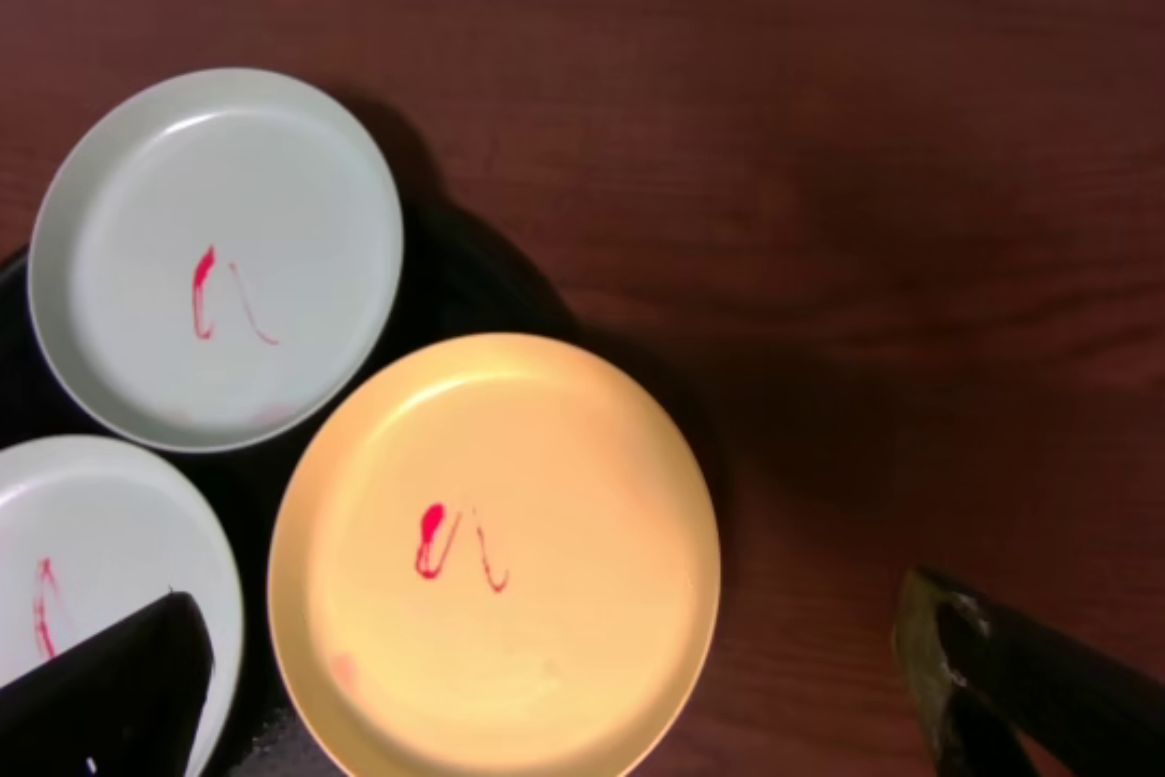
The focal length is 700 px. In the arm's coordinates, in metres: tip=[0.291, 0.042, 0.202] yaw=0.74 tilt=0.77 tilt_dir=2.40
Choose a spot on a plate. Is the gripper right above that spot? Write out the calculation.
Plate: at (497, 549)
Spot straight below the gripper: (575, 637)
Gap right in the image ≈ -0.031 m
Gap up in the image ≈ 0.034 m
Image right, in the arm's axes = (cos(yaw), sin(yaw)) = (cos(0.74), sin(0.74)) = (0.738, 0.674)
Image up, in the arm's axes = (-sin(yaw), cos(yaw)) = (-0.674, 0.738)
Move = gap right × image right + gap up × image up = -0.031 × (0.738, 0.674) + 0.034 × (-0.674, 0.738) = (-0.046, 0.004) m
Target = tip + move = (0.291, 0.042) + (-0.046, 0.004) = (0.245, 0.046) m
Length of the move = √((-0.046)² + 0.004²) = 0.046 m
Lined up (within 0.02 m)? 0.046 ≥ 0.02, so no
